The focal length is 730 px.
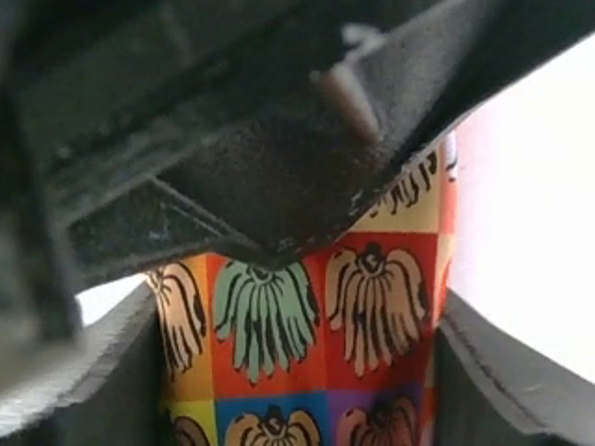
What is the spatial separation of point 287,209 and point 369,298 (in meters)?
0.03

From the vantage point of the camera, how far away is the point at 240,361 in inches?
4.72

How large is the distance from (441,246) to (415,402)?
2.7 centimetres

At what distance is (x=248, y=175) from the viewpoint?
0.298ft

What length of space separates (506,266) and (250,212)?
0.09m

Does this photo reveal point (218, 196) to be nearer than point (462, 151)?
Yes

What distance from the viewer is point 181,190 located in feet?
0.29

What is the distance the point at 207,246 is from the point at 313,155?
0.073ft

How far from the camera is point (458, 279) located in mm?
164

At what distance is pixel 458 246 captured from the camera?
162 mm

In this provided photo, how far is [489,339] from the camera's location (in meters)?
0.11

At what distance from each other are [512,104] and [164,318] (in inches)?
3.43

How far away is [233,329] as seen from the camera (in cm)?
12.0

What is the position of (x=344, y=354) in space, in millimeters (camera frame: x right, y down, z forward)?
(9, 23, 121)

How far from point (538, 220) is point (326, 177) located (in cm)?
8.5

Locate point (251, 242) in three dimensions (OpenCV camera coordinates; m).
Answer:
(-0.006, 0.003, 0.102)

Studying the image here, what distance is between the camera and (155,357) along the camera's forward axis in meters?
0.12

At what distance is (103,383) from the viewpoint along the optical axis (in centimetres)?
8.5

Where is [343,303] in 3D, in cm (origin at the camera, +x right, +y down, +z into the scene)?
(0.8, 1.4, 12.1)

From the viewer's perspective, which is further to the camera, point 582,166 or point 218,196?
point 582,166
